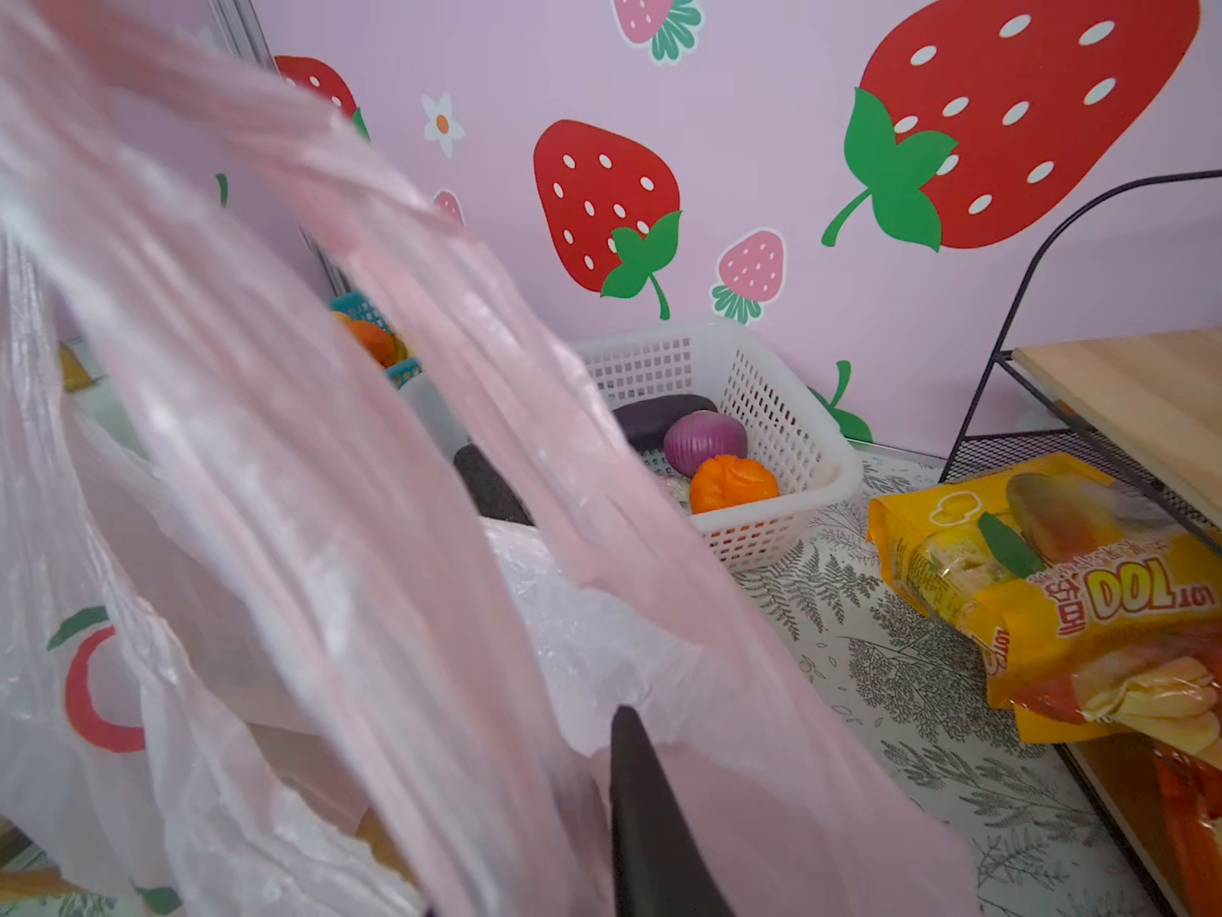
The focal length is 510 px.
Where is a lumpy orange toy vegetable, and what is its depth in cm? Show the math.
Pixel: (732, 482)
Endpoints: (690, 488), (769, 472)
Apparent size = sqrt((769 - 690)**2 + (488 - 472)**2) = 81 px
Real size ~ 6.2 cm
Depth = focal length * real size / apparent size = 510 * 6.2 / 81 = 39.0 cm
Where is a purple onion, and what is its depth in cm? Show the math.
Pixel: (706, 434)
Endpoints: (664, 455), (742, 426)
Apparent size = sqrt((742 - 664)**2 + (455 - 426)**2) = 83 px
Real size ~ 7.2 cm
Depth = focal length * real size / apparent size = 510 * 7.2 / 83 = 44.2 cm
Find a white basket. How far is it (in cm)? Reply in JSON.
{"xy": [711, 361], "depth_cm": 53.3}
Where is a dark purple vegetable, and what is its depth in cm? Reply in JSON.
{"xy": [650, 415], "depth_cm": 51.6}
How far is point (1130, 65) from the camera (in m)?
0.325
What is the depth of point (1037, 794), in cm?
28.6
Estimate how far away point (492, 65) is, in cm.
54.0
